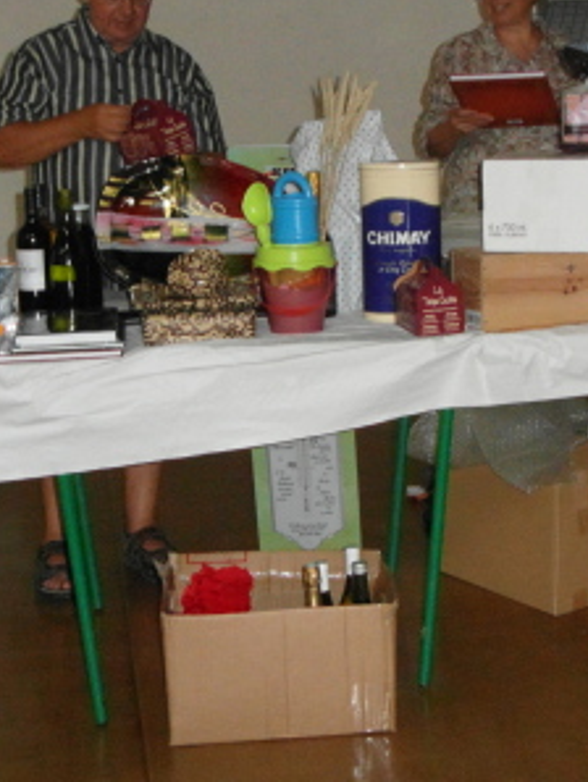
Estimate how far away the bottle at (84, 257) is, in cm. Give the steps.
Endpoints: (82, 203), (91, 311)
Real span ≈ 24.4 cm
Apparent span = √((91 - 82)² + (311 - 203)²) = 108 px
Focal length ≈ 1660 px
Depth = focal length · real span / apparent span = 1660 · 24.4 / 108 = 375.0 cm
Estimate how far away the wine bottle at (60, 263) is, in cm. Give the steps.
Endpoints: (58, 200), (62, 315)
Real span ≈ 25.5 cm
Apparent span = √((62 - 58)² + (315 - 200)²) = 115 px
Depth = focal length · real span / apparent span = 1660 · 25.5 / 115 = 368.1 cm
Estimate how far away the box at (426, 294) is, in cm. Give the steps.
Endpoints: (422, 260), (422, 337)
Real span ≈ 16.5 cm
Apparent span = 337 - 260 = 77 px
Depth = focal length · real span / apparent span = 1660 · 16.5 / 77 = 355.7 cm
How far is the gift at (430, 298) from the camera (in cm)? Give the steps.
Endpoints: (426, 260), (426, 337)
Real span ≈ 16.3 cm
Apparent span = 337 - 260 = 77 px
Depth = focal length · real span / apparent span = 1660 · 16.3 / 77 = 351.4 cm
